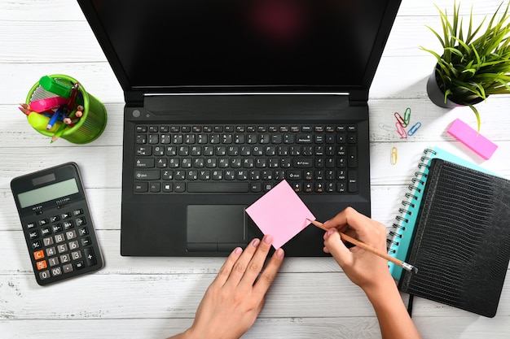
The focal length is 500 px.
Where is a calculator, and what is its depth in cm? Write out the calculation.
Location: (56, 223)
Edge pixels: (43, 171), (71, 276)
Apparent size = √((71 − 43)² + (276 − 171)²) = 109 px
Physical size ≈ 16.1 cm
Depth = focal length × physical size ÷ apparent size = 500 × 16.1 ÷ 109 = 73.9 cm
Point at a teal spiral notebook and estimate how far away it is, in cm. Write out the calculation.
Location: (414, 204)
Edge pixels: (389, 271), (445, 150)
Apparent size = √((445 − 389)² + (271 − 150)²) = 133 px
Physical size ≈ 19.4 cm
Depth = focal length × physical size ÷ apparent size = 500 × 19.4 ÷ 133 = 72.9 cm
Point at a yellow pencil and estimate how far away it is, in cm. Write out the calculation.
Location: (370, 249)
Edge pixels: (308, 219), (417, 271)
Apparent size = √((417 − 308)² + (271 − 219)²) = 121 px
Physical size ≈ 16.0 cm
Depth = focal length × physical size ÷ apparent size = 500 × 16.0 ÷ 121 = 66.1 cm
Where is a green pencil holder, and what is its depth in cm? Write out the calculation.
Location: (85, 122)
Edge pixels: (33, 85), (102, 132)
Apparent size = √((102 − 33)² + (132 − 85)²) = 83 px
Physical size ≈ 12.0 cm
Depth = focal length × physical size ÷ apparent size = 500 × 12.0 ÷ 83 = 72.3 cm
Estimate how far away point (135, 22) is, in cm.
60.6
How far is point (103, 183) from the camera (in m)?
0.76
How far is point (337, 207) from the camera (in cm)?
71.1
